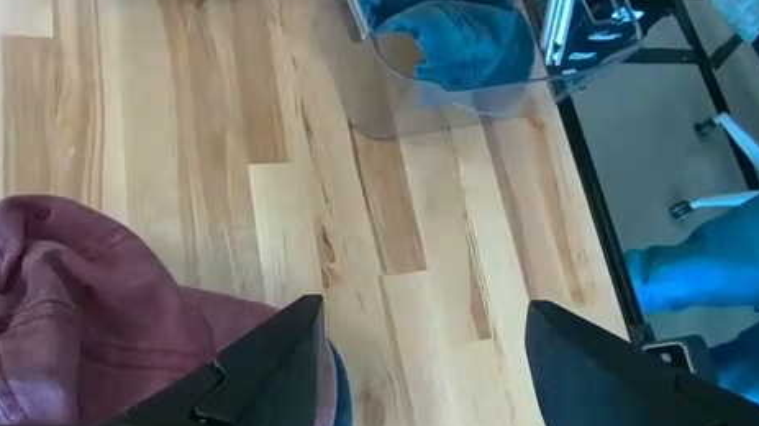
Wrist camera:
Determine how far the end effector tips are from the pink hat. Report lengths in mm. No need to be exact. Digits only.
229
